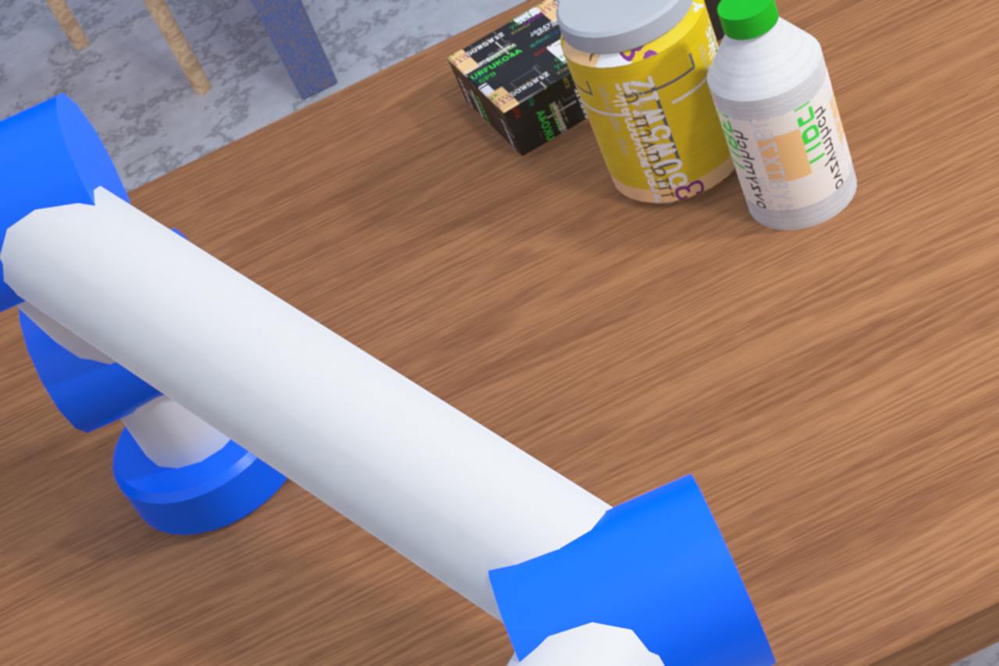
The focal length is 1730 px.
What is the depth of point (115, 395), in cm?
90.5
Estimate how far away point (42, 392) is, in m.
1.115
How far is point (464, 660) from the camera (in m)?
0.834
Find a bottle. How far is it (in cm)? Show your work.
Pixel: (780, 118)
Opposite edges: (722, 125), (832, 94)
Size in pixels = sqrt((832 - 722)^2 + (125 - 94)^2) = 114 px
Physical size ≈ 6.1 cm
Depth = focal length * physical size / size in pixels = 1730 * 6.1 / 114 = 92.6 cm
